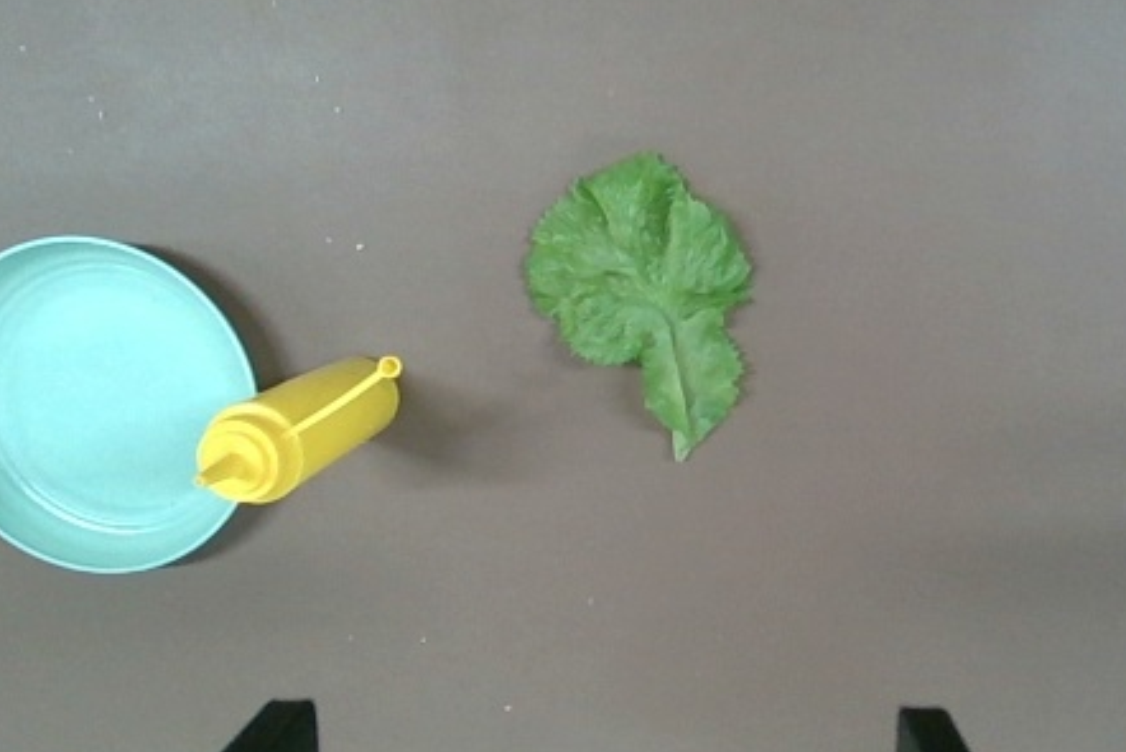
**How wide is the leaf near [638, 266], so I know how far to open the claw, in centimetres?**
14.1 centimetres

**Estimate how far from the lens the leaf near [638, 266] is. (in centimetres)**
54.8 centimetres

